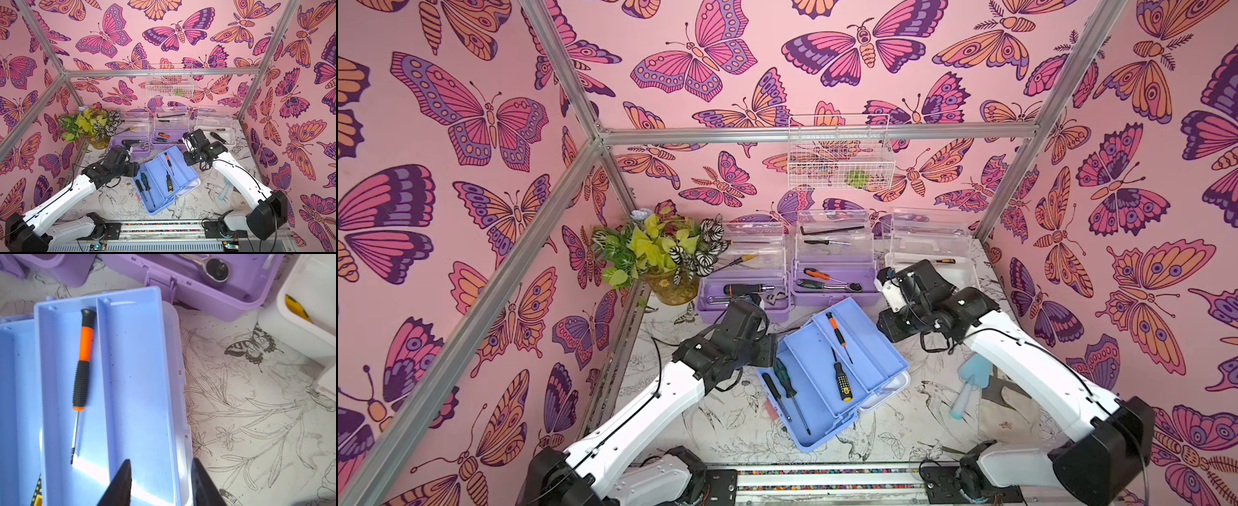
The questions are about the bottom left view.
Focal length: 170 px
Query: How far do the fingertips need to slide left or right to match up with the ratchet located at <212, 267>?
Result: Right: 7.9 cm.
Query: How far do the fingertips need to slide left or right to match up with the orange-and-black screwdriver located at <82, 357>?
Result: Left: 8.0 cm.
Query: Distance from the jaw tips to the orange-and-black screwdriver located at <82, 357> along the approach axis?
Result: 9.3 cm.
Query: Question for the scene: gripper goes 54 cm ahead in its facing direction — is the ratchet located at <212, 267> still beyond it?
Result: No.
